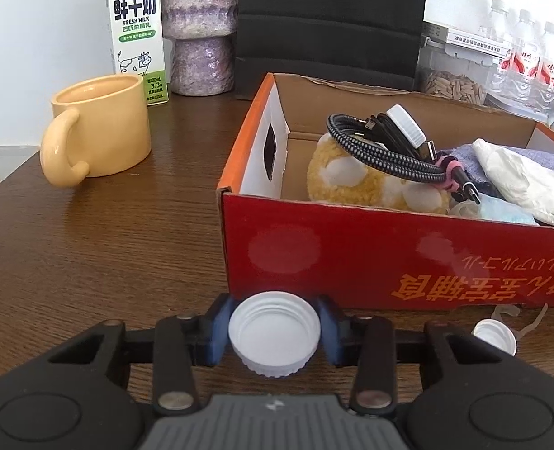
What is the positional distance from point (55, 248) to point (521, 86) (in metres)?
0.676

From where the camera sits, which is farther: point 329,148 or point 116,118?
point 116,118

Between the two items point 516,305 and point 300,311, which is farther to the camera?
point 516,305

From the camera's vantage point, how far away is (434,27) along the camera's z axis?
36.0 centimetres

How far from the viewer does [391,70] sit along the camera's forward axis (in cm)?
41.4

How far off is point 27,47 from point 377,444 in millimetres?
876

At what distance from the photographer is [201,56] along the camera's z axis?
0.442m

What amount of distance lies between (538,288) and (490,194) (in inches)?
2.76

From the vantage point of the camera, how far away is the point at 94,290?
0.181 meters

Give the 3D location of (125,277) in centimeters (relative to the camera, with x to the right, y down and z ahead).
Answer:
(-9.2, 3.3, 19.0)

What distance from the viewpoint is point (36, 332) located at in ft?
0.492

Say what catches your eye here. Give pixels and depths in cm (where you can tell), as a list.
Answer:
- white cap [274, 335]
- plush toy [350, 179]: 20.7 cm
- coiled cable [382, 143]

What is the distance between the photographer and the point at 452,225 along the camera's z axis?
13.4cm

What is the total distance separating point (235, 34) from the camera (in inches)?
17.37

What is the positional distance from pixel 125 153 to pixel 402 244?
0.830ft

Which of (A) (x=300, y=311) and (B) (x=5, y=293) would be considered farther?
(B) (x=5, y=293)

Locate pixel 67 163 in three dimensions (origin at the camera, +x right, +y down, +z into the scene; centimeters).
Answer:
(-16.9, -4.9, 23.1)

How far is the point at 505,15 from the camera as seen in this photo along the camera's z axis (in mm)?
385
